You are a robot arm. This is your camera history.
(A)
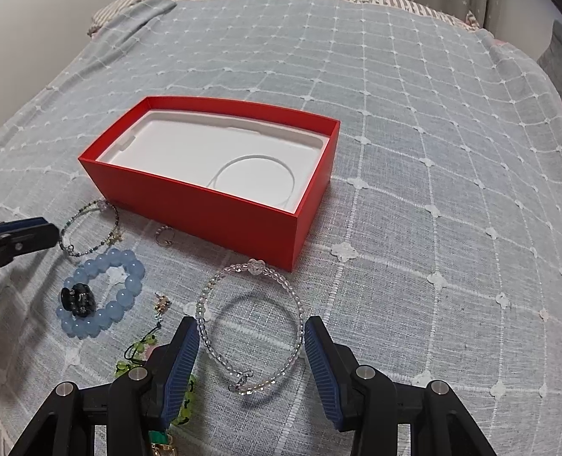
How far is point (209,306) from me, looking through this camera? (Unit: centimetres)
14.9 cm.
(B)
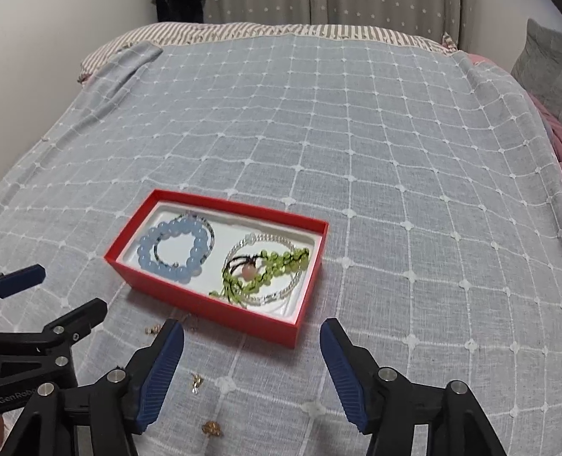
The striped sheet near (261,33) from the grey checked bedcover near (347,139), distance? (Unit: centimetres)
61.3 cm.
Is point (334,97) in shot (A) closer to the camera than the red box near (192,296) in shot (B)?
No.
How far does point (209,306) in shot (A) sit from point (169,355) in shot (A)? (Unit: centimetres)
7.2 cm.
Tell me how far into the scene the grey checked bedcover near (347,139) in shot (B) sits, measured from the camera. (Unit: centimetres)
42.2 cm.
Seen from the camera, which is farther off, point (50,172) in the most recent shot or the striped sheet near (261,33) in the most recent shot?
The striped sheet near (261,33) in the most recent shot.
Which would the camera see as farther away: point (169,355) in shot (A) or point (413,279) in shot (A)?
Point (413,279) in shot (A).
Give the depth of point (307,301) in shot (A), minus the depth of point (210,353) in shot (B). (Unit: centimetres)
-4.4 cm.
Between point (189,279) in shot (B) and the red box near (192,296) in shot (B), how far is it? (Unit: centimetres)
3.0 cm.
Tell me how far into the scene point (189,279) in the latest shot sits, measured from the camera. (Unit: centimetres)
20.2 cm.
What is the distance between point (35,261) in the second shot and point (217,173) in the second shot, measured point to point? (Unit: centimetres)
31.1 cm.
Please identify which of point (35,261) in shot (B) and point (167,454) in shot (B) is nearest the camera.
Point (167,454) in shot (B).
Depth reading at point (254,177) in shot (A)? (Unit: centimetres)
16.8 cm.
